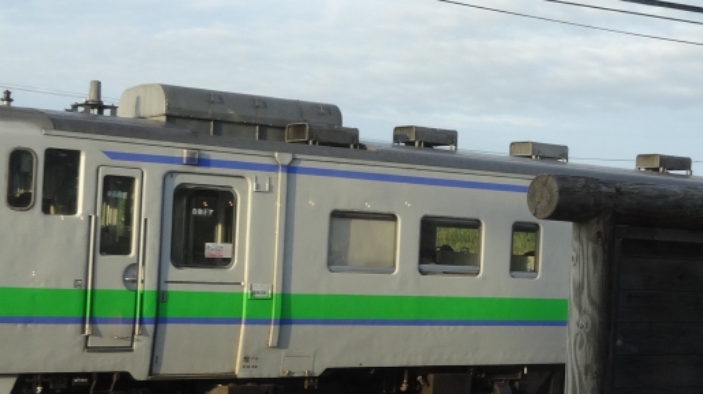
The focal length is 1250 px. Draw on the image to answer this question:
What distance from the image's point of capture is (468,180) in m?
13.1

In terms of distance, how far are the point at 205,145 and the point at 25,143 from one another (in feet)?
5.45

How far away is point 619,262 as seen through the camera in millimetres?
4366

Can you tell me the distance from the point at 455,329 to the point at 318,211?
2.11m

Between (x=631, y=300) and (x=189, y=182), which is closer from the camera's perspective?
(x=631, y=300)

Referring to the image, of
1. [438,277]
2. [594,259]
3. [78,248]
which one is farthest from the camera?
[438,277]

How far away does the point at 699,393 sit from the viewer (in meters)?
4.67

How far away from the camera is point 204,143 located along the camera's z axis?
37.9 feet

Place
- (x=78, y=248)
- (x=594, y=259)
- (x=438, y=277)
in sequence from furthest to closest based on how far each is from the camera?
(x=438, y=277) → (x=78, y=248) → (x=594, y=259)

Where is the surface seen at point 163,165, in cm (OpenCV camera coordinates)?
(-171, -28, 1130)

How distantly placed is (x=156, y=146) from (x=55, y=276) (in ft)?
4.84

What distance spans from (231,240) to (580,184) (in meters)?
7.74

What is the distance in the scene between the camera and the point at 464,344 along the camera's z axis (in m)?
13.2

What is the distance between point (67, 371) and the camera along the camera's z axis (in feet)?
35.7

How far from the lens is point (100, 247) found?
11044 mm

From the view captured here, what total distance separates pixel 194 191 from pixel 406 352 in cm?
288

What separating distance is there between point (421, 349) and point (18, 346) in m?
4.21

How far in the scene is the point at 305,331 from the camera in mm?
12082

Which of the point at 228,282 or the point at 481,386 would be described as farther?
the point at 481,386

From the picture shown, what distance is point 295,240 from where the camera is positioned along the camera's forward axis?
39.3 ft

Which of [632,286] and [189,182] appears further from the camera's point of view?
[189,182]

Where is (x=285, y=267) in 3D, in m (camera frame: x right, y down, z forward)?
(-0.63, 0.68, 11.89)

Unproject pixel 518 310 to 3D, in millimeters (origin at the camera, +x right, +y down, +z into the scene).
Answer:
(1817, 1239, 13572)
